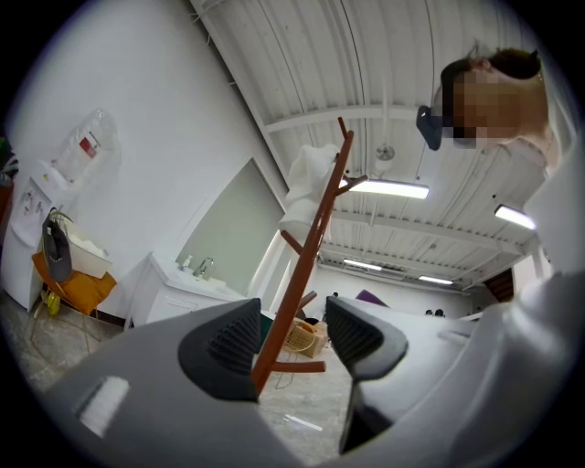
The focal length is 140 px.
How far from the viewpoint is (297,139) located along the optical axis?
1717mm

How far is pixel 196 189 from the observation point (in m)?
1.160

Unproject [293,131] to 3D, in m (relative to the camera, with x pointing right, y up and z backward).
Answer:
(-0.017, 1.381, -1.622)

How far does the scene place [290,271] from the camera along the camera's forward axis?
3.362m

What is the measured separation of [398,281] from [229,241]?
506.2 cm

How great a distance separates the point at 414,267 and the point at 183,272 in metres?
4.770

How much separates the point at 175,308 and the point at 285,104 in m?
2.314

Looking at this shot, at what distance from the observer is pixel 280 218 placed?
280.3 cm

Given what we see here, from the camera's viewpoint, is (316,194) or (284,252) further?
(284,252)

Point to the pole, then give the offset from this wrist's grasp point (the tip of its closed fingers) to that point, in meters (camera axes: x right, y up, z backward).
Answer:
(301,283), offset (0.003, -0.037, -0.123)

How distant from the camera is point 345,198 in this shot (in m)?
2.375

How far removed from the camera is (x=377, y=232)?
279.0cm

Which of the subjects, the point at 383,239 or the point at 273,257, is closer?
the point at 273,257

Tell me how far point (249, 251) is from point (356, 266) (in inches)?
141.84

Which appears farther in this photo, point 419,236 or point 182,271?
point 419,236

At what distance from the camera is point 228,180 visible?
1471 millimetres

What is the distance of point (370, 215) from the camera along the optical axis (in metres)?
2.450

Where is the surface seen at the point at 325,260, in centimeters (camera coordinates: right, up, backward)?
(107.9, -96.8, -470.6)
